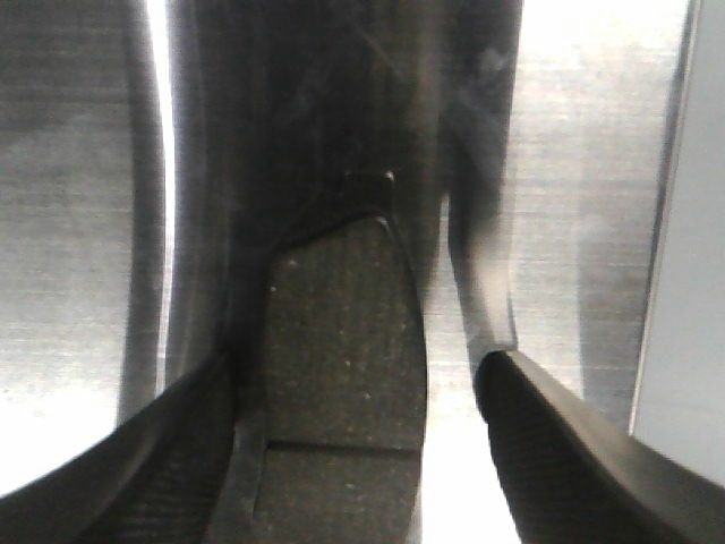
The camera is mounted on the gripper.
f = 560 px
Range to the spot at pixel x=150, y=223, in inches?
4.8 inches
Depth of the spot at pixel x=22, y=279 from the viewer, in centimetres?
12.5 centimetres
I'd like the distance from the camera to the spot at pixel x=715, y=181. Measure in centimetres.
12.2 centimetres
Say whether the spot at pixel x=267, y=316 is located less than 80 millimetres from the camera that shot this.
nope
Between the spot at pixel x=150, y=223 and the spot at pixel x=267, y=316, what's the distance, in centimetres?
3.6 centimetres
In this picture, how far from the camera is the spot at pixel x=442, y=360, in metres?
0.130 metres
